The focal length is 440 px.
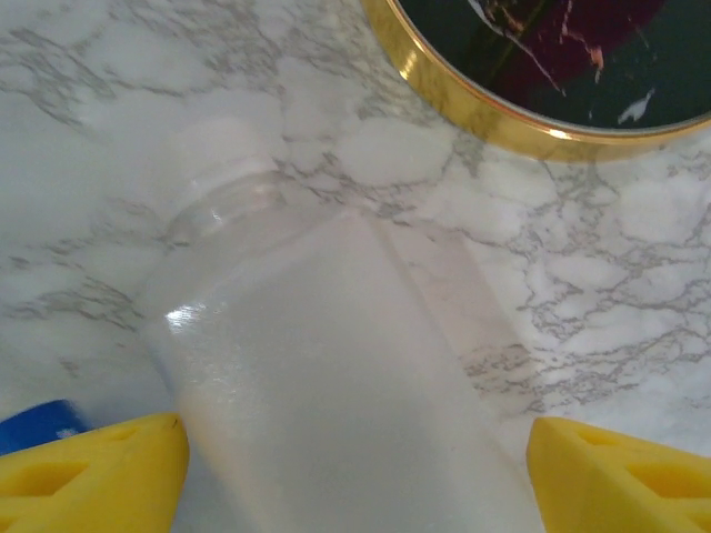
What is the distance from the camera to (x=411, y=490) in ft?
0.45

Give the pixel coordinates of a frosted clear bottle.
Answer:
(334,366)

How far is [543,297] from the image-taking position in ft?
0.48

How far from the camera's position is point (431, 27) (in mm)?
129

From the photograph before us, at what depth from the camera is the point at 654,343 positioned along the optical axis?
0.15 metres

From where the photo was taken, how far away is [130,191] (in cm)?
13.8

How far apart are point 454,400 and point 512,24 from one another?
11.7 cm

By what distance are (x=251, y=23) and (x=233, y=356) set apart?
0.11 meters

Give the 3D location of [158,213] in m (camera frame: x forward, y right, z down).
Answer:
(0.138, -0.062, -0.018)

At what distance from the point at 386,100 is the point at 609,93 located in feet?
0.23

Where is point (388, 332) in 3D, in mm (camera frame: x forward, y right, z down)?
(140, 11, 20)

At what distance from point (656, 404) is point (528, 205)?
0.08m

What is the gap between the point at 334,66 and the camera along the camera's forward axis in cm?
14.6

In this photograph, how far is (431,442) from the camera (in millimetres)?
139

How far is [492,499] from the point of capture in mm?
139
